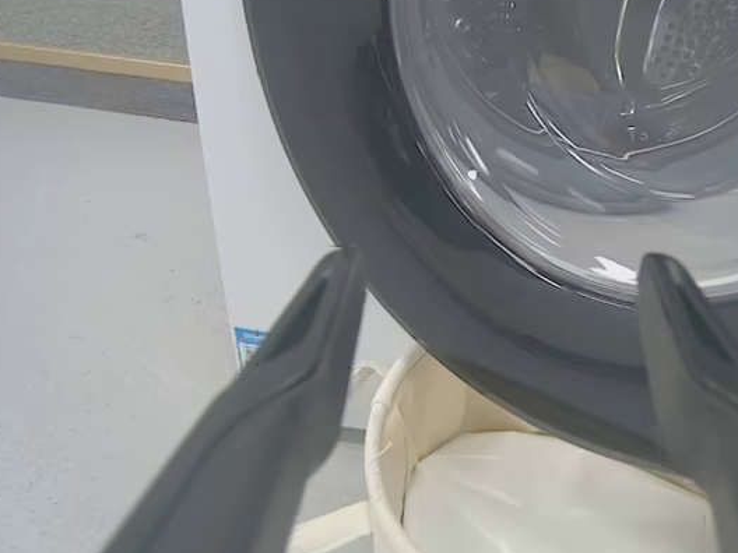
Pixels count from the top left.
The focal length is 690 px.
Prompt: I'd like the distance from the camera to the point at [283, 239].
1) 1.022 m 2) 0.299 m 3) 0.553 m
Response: 3

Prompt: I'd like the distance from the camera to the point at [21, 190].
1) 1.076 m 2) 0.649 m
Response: 1

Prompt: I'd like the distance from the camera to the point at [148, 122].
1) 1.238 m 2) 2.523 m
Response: 1

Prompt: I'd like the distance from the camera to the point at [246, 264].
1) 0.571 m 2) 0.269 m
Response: 1

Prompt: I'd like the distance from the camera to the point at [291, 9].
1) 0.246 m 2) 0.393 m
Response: 2

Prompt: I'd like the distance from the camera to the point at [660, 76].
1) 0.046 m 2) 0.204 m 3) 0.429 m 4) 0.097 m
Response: 3

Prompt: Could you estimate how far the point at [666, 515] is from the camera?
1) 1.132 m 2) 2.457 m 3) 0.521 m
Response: 3

